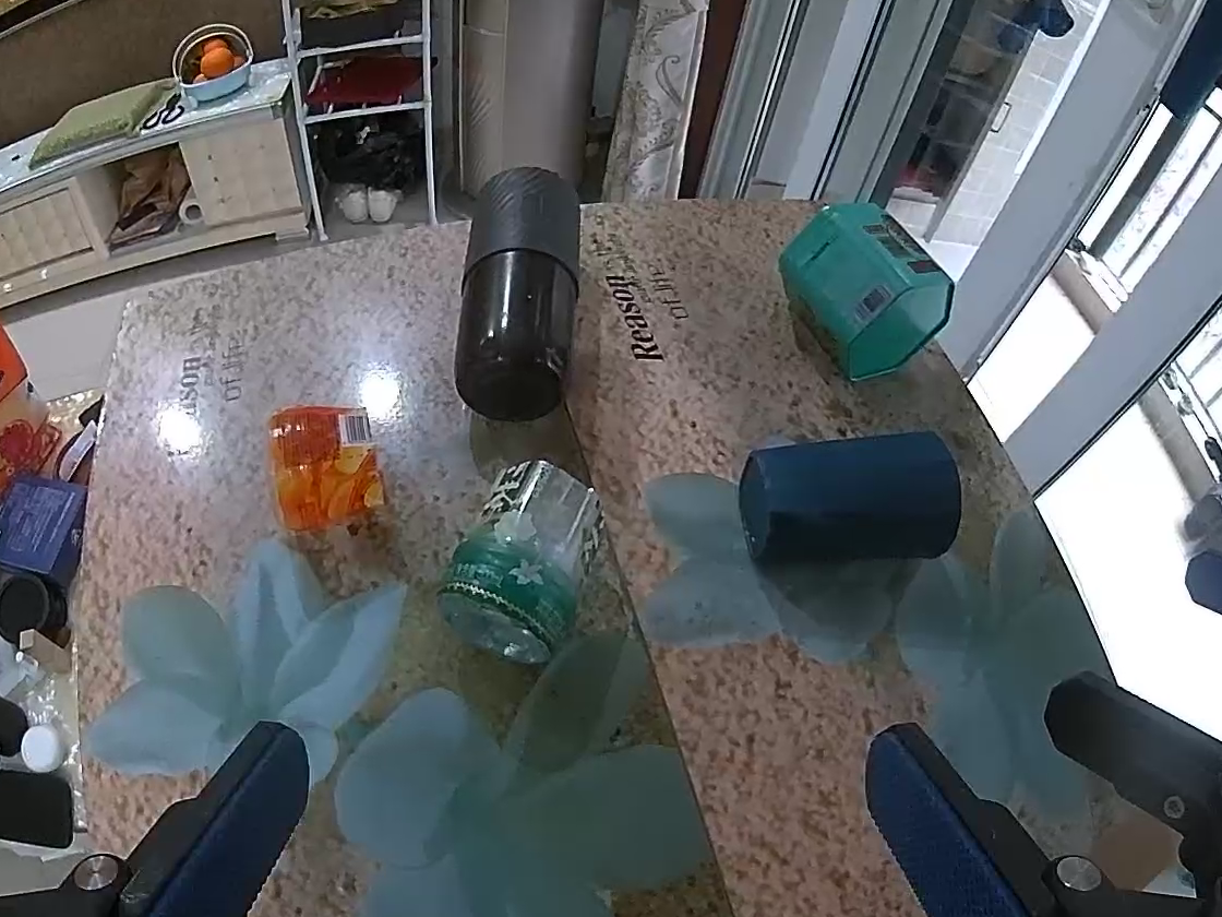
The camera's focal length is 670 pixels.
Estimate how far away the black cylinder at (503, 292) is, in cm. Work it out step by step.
Actual size: about 6.9 cm
Endpoints: (463, 287), (576, 301)
Size in pixels = sqrt((576 - 463)^2 + (301 - 287)^2) = 114 px
Depth = focal length * actual size / size in pixels = 670 * 6.9 / 114 = 40.6 cm
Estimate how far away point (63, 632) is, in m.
0.57
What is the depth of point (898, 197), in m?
1.75
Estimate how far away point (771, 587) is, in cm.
37.6
